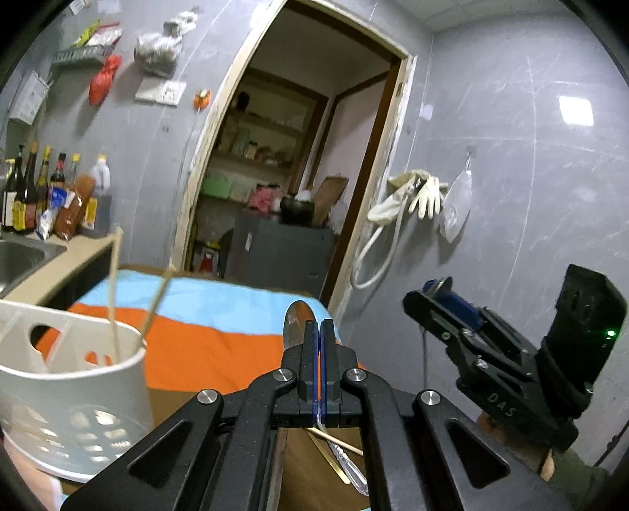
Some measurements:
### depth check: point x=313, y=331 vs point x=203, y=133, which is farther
Point x=203, y=133.

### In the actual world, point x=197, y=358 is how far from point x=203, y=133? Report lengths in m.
Around 0.702 m.

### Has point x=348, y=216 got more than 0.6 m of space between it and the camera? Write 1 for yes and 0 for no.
1

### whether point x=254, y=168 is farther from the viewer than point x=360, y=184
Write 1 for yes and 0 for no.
1

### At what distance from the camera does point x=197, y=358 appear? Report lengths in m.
Around 0.281 m.

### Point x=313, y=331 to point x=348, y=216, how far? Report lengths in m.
Around 1.054 m.

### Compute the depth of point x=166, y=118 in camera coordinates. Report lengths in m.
Around 0.562 m.

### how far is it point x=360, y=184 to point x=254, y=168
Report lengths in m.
Around 1.265 m.

